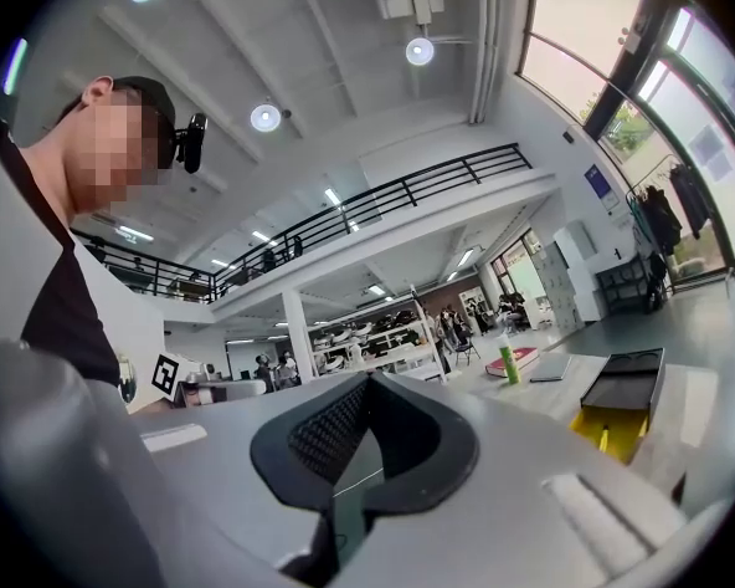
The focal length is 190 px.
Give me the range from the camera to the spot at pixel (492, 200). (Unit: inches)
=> 95.9 inches
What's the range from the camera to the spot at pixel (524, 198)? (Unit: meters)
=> 2.278 meters
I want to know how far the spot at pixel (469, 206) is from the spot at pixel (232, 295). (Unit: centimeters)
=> 476.0 centimeters
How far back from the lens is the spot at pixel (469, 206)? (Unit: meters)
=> 2.532 meters
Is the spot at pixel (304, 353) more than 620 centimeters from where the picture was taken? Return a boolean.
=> false
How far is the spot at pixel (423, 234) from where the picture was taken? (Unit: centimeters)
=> 268.3 centimeters
